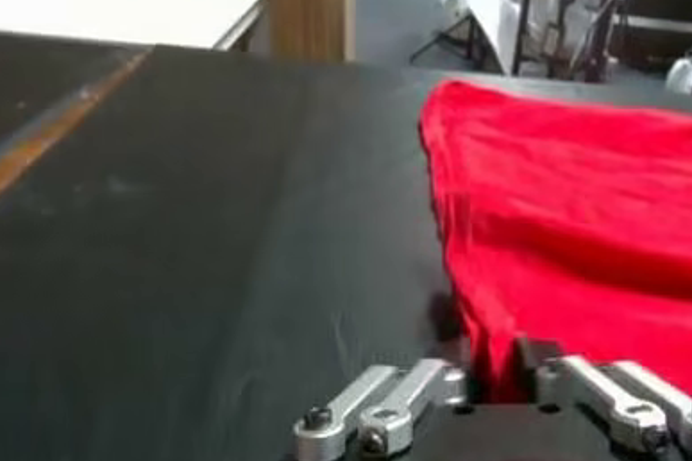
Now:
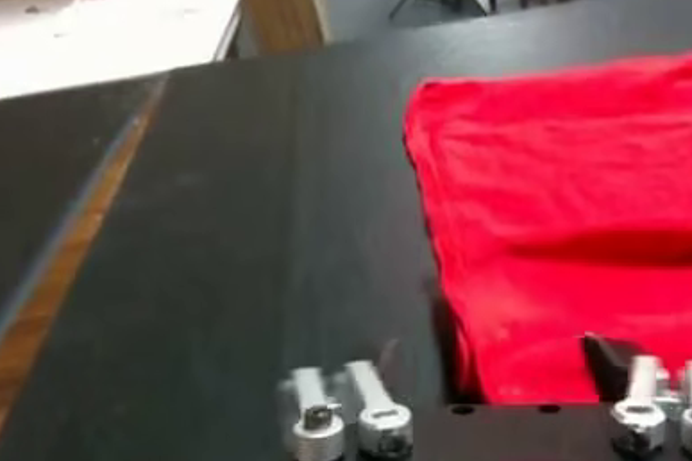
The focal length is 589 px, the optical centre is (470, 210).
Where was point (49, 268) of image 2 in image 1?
out of view
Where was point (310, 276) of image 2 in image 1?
[249, 395]
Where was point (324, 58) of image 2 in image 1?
[342, 73]
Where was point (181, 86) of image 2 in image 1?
[163, 65]
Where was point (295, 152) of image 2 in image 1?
[279, 186]
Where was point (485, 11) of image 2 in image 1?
[507, 75]
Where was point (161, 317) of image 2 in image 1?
out of view
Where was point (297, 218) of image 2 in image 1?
[255, 288]
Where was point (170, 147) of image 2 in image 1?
[116, 137]
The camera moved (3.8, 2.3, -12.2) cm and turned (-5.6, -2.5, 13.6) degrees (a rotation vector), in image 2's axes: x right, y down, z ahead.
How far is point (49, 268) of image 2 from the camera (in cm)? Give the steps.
In image 1: out of view, so can't triangulate
Depth by eye ~ 37.0 cm
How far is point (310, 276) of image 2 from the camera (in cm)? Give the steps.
In image 1: (249, 395)
Lens distortion: small
With the camera's turn undone = (249, 395) rotated by (5.6, 2.5, -13.6) degrees = (324, 373)
Shift in y = 373 - 276 = 97 px
Pixels from centre = 373 - 210 = 163 px
Depth = (focal length * move down - pixels from centre * move ahead) / shift = (589 * 2.3 - 163 * (-12.2)) / 97 = (1354.7 - (-1988.6)) / 97 = 3343.3 / 97 = 34.5 cm
